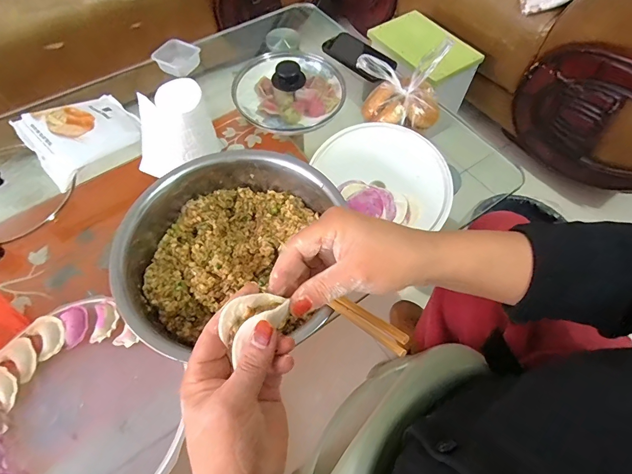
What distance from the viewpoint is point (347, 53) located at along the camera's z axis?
770mm

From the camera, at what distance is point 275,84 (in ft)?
2.08

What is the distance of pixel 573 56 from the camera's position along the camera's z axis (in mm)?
858

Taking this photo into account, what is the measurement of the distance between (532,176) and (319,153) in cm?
88.0

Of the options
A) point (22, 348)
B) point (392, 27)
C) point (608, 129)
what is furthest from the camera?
point (392, 27)

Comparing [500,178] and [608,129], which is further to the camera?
[500,178]

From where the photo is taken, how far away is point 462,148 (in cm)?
112.5

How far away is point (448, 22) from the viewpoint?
3.512 ft

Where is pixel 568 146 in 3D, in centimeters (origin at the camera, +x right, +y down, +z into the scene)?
(70.3, -25.3, 99.3)

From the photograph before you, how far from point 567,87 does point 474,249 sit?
909mm

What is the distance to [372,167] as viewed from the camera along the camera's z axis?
22.73 inches

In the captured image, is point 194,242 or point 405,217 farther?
point 405,217

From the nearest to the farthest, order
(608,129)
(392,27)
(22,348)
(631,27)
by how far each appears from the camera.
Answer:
(22,348), (631,27), (608,129), (392,27)

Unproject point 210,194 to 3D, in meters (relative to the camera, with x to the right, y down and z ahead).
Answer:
(-0.152, -0.061, 0.513)

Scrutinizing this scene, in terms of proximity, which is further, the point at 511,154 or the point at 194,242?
the point at 511,154

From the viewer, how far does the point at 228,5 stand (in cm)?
115.5

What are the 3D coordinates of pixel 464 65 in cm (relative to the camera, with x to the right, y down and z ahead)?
(42.4, -48.8, 101.9)

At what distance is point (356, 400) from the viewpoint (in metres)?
0.61

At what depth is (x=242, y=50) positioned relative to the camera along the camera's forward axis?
1276mm

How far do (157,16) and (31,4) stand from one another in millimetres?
303

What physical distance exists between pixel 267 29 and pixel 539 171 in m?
1.00

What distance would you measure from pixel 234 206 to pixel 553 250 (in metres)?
0.40

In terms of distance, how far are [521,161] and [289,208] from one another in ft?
3.22
